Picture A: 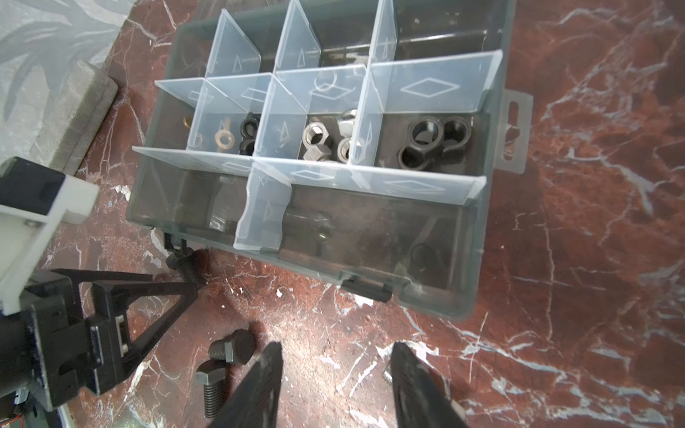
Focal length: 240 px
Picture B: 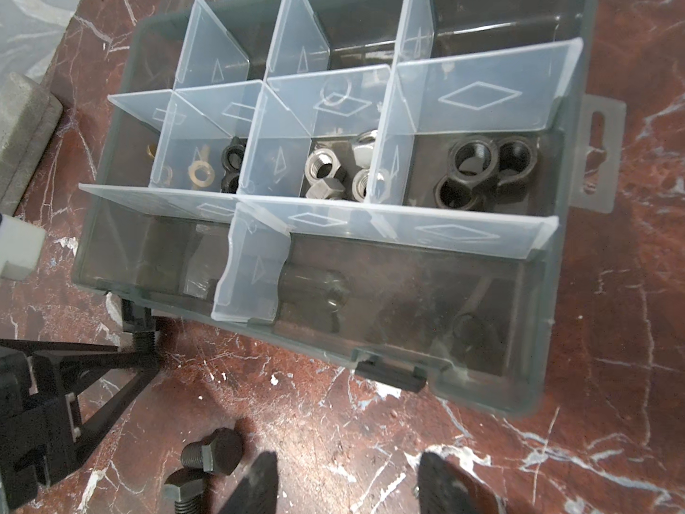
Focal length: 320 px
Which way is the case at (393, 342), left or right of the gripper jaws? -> Right
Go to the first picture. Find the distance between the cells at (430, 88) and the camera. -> 16.1 cm
